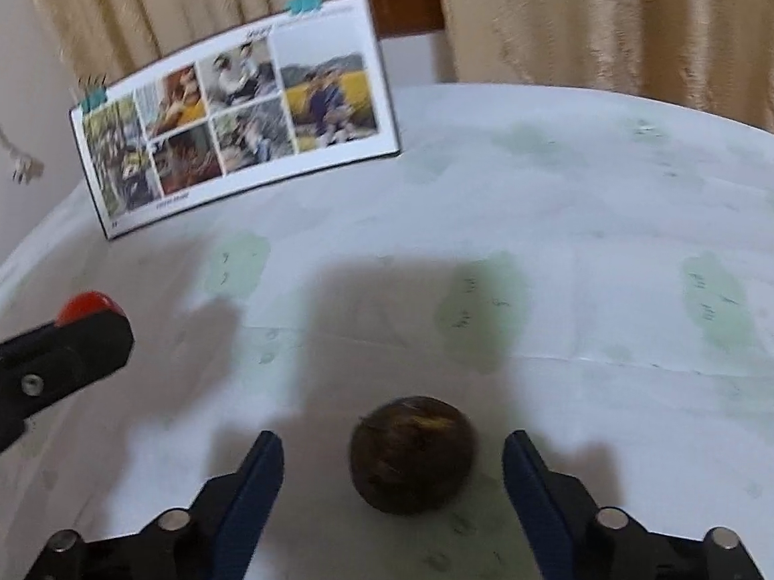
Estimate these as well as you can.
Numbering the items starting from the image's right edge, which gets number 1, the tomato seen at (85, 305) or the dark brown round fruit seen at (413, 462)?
the dark brown round fruit

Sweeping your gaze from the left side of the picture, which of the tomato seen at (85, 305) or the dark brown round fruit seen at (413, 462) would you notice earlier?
the tomato

